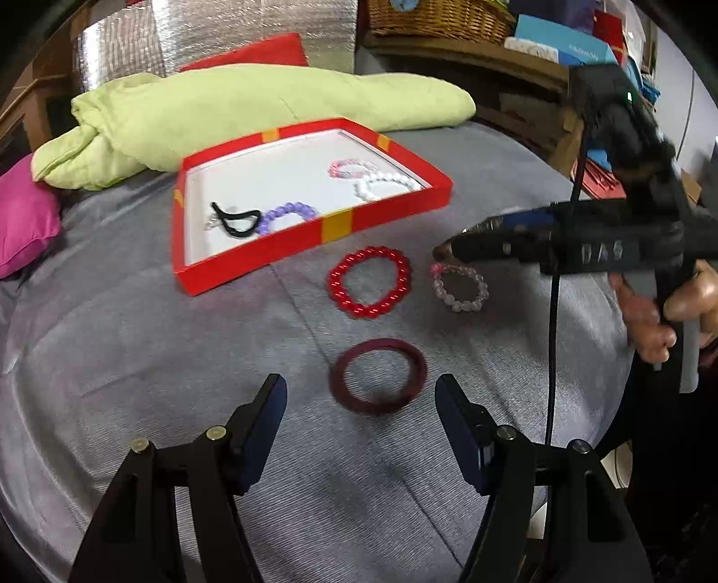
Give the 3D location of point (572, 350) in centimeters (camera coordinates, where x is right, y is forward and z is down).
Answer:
(17.7, 17.5, 3.4)

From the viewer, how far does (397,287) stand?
0.632 feet

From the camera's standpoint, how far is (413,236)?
23.4 cm

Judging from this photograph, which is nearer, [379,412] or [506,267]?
[379,412]

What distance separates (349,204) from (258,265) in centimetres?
10.9

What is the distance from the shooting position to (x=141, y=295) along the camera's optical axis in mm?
191

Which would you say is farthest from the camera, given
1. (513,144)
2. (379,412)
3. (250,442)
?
(513,144)

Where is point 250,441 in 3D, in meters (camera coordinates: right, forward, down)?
(-0.033, 0.073, 0.041)

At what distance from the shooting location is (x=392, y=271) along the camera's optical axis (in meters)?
0.206

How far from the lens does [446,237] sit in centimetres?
23.5

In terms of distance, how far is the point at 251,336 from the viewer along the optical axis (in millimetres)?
172

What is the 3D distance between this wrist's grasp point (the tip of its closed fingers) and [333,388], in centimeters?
2.9

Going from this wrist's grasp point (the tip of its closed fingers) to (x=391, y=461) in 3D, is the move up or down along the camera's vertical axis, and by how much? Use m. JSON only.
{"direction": "down", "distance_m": 0.048}

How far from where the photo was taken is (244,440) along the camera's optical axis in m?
0.071

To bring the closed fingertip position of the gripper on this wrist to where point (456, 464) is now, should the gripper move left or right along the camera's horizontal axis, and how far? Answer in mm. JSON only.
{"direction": "right", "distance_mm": 56}

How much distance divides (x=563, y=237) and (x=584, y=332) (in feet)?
0.517

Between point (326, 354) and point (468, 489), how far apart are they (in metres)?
0.119

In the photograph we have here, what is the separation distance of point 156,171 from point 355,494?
19.80 inches

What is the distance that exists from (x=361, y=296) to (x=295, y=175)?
0.200m

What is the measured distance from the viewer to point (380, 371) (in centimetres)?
16.0

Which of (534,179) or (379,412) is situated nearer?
(379,412)

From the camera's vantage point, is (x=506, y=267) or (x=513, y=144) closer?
(x=506, y=267)

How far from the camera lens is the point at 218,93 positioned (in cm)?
26.7

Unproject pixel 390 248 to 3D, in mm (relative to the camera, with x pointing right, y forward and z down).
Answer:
(26, 223, -50)

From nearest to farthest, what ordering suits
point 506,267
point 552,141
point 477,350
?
point 477,350
point 506,267
point 552,141

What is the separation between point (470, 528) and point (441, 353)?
11.3 centimetres

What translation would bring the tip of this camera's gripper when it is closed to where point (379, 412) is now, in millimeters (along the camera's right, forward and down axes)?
(12, 15, 23)
